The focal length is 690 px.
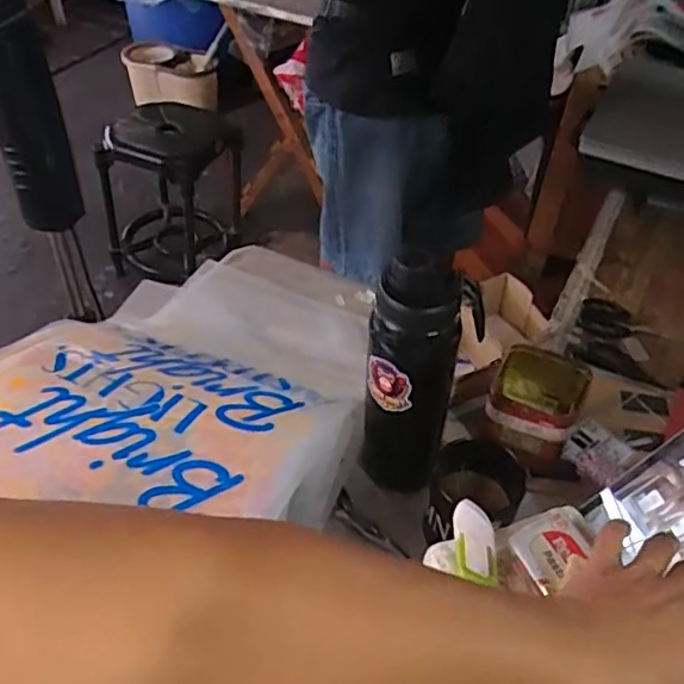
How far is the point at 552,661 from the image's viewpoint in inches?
14.02

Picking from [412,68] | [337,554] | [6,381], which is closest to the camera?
[337,554]

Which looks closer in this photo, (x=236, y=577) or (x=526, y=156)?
(x=236, y=577)

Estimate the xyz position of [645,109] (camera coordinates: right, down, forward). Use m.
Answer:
(0.540, -0.415, 1.224)

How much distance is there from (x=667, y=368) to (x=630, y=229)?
0.990ft

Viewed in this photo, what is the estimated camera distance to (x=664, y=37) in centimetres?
163.5

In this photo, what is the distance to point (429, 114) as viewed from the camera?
1252 mm

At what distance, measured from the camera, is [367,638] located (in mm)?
329

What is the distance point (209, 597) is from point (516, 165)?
92.26 inches

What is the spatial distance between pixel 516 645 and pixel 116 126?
1846 millimetres

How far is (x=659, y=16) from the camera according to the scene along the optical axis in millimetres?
1584

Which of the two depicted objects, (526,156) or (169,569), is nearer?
(169,569)

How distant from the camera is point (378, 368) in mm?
586

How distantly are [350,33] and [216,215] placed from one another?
4.014ft

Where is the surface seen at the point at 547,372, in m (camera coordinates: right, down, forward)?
(0.222, 0.033, 0.741)

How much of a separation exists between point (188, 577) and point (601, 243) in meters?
0.938

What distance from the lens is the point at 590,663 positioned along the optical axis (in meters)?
0.363

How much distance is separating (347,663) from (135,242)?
194.1 cm

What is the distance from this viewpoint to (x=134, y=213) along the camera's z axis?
2345 millimetres

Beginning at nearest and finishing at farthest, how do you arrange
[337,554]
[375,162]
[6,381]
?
[337,554] → [6,381] → [375,162]

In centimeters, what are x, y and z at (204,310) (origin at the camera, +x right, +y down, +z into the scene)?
(-17.3, -4.0, 86.6)

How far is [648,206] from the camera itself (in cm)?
114.9

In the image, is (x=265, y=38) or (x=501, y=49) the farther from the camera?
(x=265, y=38)
